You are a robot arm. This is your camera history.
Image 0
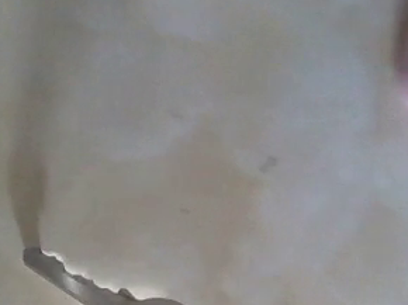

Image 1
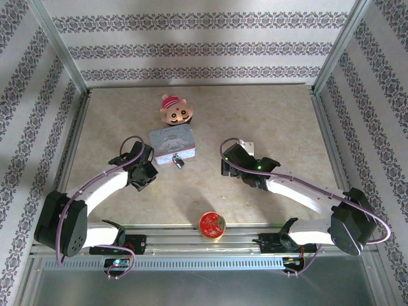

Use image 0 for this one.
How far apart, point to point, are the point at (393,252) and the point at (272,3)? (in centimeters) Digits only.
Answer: 6.6
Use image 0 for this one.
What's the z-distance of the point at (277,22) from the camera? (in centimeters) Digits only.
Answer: 11.6
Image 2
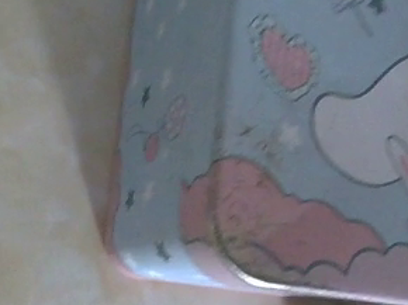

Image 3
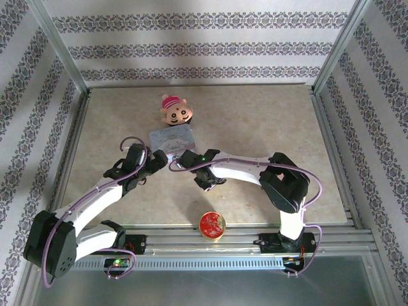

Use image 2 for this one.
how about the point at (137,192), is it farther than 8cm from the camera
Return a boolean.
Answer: True
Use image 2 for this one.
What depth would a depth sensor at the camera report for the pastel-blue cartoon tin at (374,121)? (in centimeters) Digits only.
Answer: 13.5
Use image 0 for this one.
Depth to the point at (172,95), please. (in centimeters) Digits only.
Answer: 11.1
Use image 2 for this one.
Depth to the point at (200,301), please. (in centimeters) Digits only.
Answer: 18.4
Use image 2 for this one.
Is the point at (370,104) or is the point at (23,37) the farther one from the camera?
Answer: point at (23,37)
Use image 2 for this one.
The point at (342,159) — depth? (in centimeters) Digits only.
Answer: 12.7
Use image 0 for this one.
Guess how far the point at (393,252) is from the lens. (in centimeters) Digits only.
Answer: 13.5
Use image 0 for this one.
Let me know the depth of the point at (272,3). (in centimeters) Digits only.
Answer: 11.4
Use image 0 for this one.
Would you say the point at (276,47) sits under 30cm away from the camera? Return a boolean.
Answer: True
